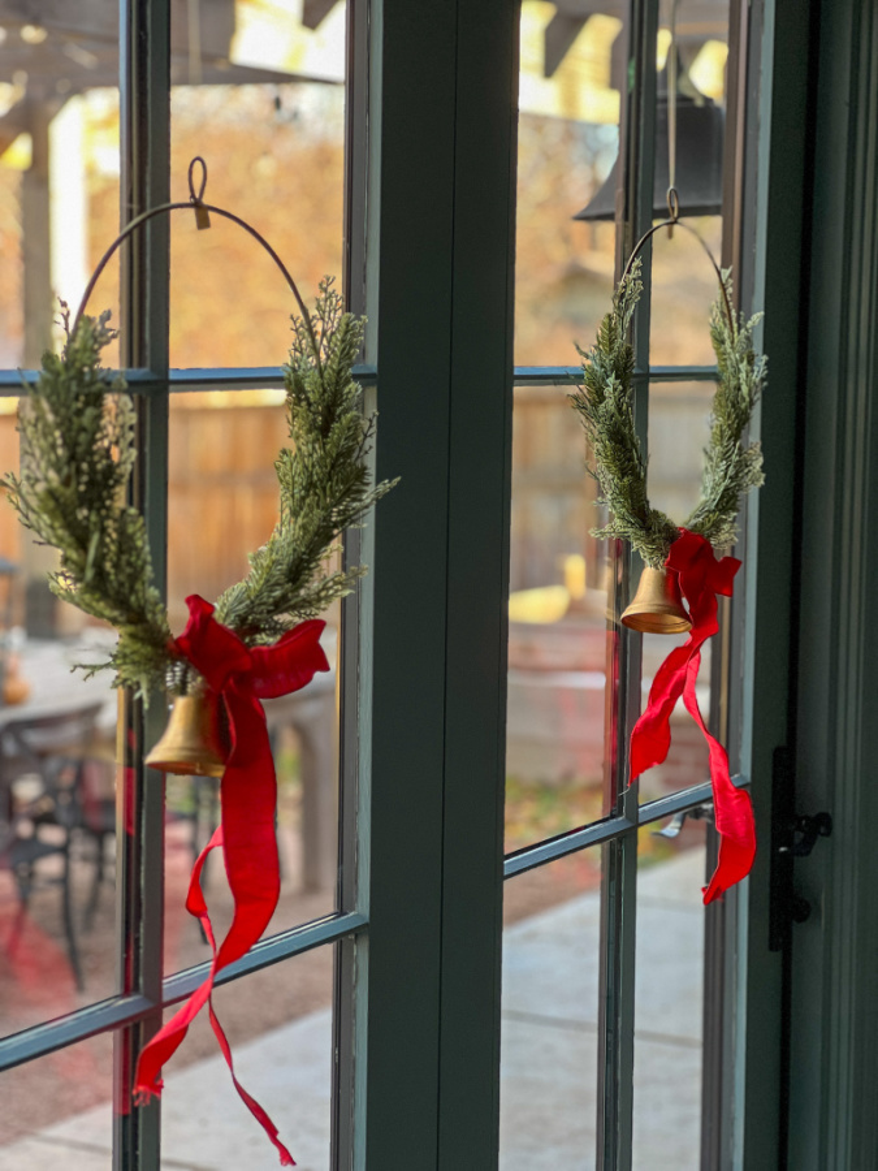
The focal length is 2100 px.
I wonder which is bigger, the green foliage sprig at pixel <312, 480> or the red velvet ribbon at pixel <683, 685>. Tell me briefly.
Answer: The red velvet ribbon, by longest dimension.
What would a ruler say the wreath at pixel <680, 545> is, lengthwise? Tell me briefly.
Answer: About 2 ft.
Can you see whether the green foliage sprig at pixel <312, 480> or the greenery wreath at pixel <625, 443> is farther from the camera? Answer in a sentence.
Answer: The more distant is the greenery wreath.
